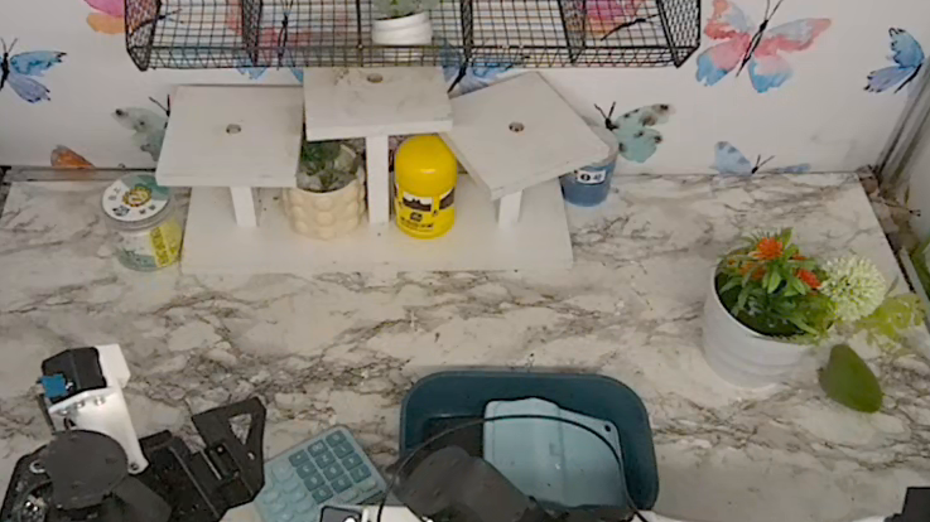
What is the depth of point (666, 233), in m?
1.174
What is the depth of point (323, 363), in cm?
105.1
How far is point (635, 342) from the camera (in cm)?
107.5
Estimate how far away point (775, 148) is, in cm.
122.9
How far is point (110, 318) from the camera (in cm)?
109.2
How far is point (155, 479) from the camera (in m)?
0.627
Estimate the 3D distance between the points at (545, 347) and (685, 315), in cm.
17.0
